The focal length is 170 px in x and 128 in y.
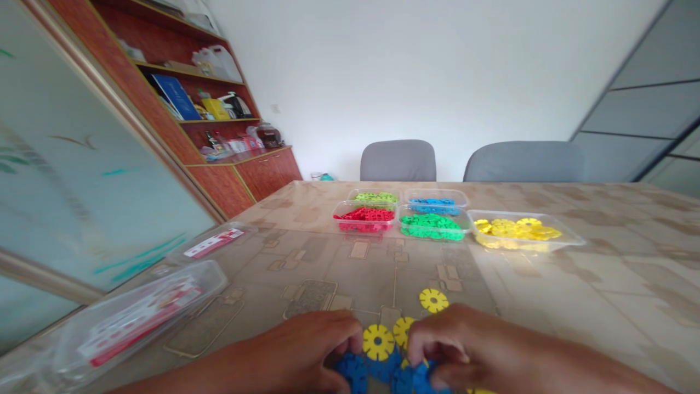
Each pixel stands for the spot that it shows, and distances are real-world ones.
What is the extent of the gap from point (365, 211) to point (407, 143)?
0.683 m

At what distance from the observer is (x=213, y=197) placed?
1576mm

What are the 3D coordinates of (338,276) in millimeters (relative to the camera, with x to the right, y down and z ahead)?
(-20, 194, 323)

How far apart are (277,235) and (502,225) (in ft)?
1.711

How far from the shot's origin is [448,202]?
0.481 meters

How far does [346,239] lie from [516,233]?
0.351 meters

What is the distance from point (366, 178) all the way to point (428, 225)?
68.0 cm

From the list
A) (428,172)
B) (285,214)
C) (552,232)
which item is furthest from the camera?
(428,172)

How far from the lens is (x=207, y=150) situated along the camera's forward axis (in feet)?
4.650

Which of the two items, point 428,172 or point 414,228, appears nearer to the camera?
point 414,228

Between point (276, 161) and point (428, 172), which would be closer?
point (428, 172)

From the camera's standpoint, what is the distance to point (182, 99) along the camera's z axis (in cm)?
115.2

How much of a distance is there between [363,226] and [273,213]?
0.321 m

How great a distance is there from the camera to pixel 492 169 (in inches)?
25.25

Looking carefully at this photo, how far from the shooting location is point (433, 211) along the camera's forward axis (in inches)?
17.96

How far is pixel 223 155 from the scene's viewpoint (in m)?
1.452

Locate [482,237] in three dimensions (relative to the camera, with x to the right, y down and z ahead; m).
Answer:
(0.273, 0.109, 0.335)

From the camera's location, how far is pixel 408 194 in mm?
514

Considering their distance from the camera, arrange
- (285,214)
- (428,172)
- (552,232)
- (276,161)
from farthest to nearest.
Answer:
(276,161) → (428,172) → (285,214) → (552,232)

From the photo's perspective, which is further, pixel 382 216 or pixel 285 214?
pixel 285 214

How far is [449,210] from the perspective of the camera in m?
0.458

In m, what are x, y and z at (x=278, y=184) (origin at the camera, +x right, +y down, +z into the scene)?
(-0.643, -0.154, 1.630)

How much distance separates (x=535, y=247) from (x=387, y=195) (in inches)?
13.92
